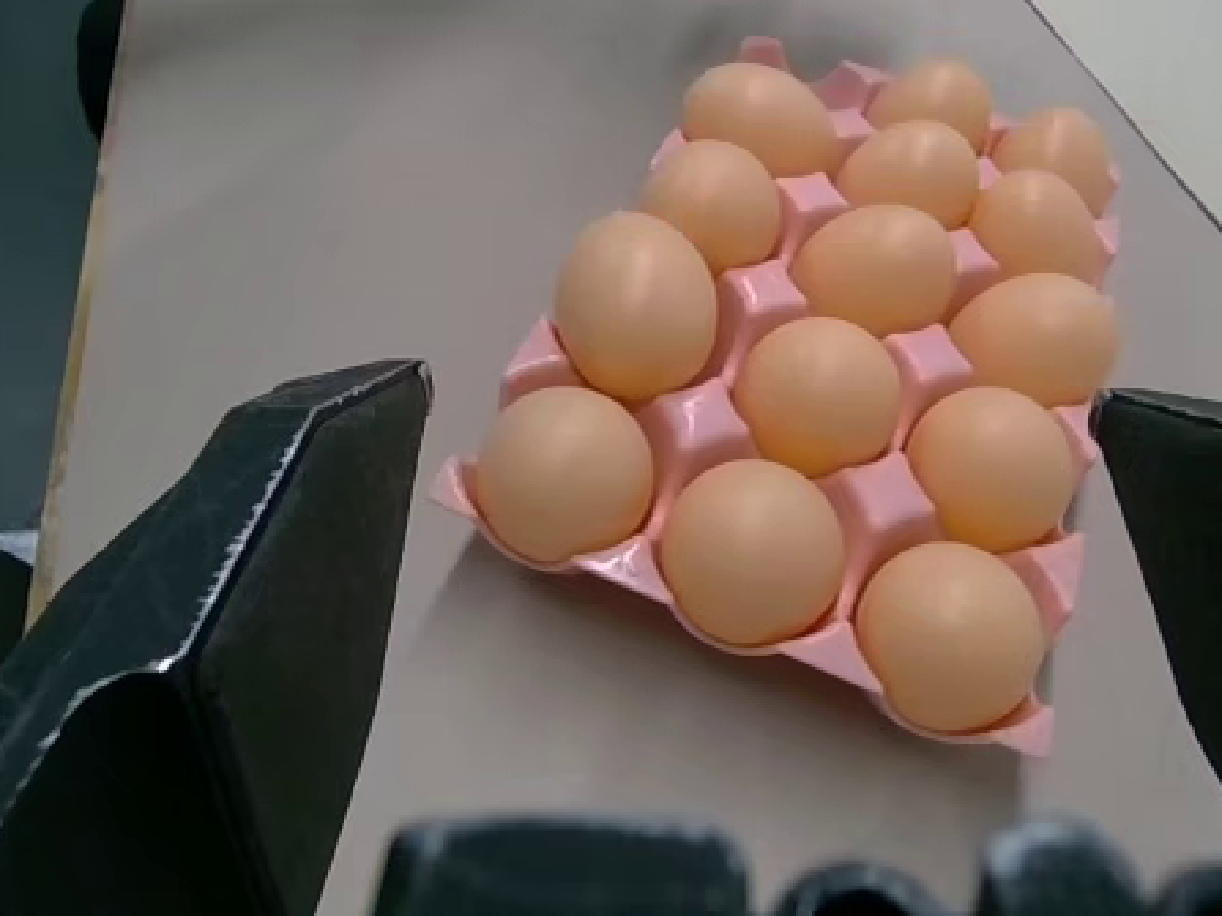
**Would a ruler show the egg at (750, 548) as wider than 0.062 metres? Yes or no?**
no

